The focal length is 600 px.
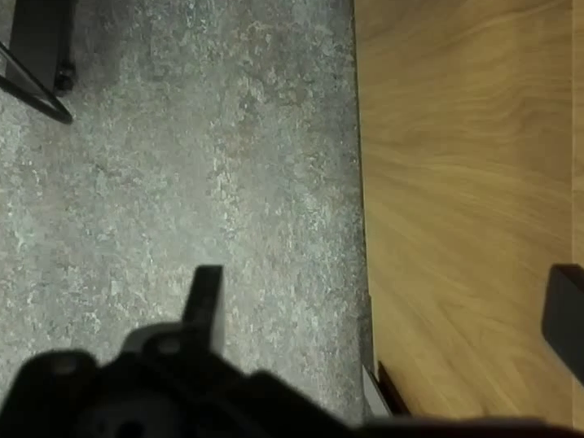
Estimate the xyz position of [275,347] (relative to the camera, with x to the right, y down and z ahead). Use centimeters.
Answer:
(-2.9, 22.0, 102.8)

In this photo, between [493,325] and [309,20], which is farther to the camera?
[309,20]

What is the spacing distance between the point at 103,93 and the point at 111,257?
0.264m

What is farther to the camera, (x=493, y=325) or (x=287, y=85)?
(x=287, y=85)

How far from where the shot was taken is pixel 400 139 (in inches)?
25.59

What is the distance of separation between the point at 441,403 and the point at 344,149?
19.03 inches

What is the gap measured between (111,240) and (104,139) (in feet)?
0.536

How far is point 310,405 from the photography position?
9.3cm

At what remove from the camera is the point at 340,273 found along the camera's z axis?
3.336 feet

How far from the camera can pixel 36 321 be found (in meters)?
0.972

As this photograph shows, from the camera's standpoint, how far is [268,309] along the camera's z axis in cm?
101.4

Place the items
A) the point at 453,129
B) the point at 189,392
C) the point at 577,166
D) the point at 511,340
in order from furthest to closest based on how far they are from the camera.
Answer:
the point at 453,129, the point at 511,340, the point at 577,166, the point at 189,392

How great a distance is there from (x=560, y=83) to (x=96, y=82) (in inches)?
29.41

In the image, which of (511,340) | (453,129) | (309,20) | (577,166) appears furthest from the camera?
(309,20)

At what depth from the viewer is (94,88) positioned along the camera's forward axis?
0.915 m

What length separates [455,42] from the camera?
470 mm

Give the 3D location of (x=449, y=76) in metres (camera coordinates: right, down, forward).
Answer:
(0.127, -0.116, 0.488)

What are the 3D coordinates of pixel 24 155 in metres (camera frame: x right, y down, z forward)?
(-0.420, -0.101, 0.922)

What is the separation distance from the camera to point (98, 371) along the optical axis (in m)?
0.110

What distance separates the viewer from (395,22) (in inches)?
24.98

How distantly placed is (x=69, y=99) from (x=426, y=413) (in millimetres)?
681

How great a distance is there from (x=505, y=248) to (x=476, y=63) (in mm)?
136

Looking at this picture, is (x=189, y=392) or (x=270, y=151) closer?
(x=189, y=392)
